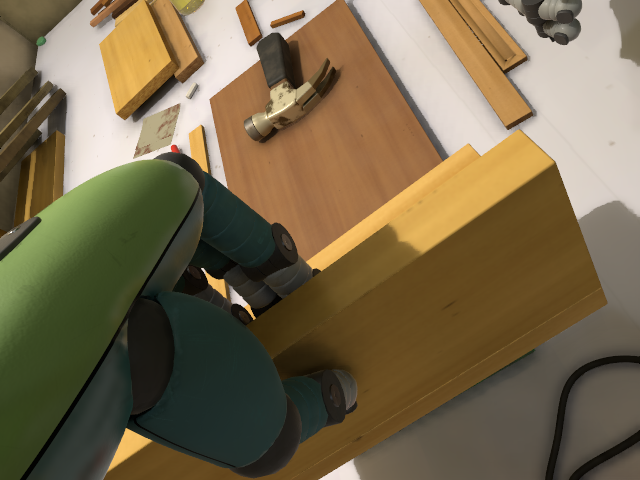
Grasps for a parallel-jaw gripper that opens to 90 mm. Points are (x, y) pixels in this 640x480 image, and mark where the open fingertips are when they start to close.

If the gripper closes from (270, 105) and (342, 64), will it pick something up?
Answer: Yes

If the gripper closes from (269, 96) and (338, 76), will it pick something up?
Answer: Yes

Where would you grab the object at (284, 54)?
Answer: [[268, 92], [341, 63]]

